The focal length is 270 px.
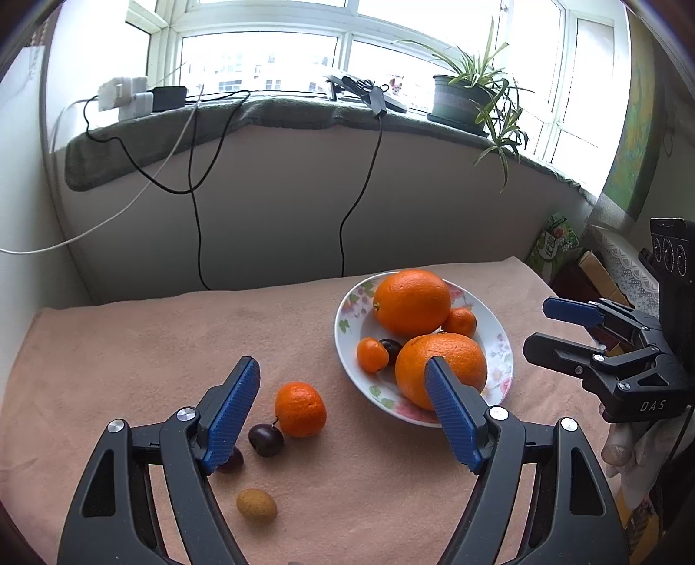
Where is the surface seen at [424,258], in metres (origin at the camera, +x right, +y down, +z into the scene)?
(0.178, -0.066, 0.562)

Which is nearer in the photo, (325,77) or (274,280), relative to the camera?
(274,280)

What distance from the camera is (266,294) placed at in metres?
0.288

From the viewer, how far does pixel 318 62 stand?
820 mm

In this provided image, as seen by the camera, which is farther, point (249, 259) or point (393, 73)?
point (393, 73)

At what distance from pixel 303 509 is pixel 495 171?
2.094 feet

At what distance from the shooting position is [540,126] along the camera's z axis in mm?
1260

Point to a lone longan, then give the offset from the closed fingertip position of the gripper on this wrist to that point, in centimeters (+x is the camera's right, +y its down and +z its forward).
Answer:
[256, 504], offset (-5.3, 9.8, -1.2)

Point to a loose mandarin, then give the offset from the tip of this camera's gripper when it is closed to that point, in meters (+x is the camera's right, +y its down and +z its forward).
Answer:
(300, 409), offset (-0.028, 0.044, 0.032)

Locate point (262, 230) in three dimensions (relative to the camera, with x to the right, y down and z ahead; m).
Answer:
(-0.124, -0.091, 0.393)

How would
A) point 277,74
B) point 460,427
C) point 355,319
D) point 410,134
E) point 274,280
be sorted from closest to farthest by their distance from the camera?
1. point 460,427
2. point 355,319
3. point 410,134
4. point 274,280
5. point 277,74

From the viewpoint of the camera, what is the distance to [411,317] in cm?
22.6

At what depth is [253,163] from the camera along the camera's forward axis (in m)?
0.323

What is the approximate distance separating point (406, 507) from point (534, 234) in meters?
0.844

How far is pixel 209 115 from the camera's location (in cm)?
26.0

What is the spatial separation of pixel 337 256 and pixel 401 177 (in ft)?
0.591

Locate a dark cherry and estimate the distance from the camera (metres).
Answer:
(392, 349), 0.220 metres

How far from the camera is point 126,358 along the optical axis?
0.623ft

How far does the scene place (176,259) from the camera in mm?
367

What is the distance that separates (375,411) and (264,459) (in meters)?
0.097
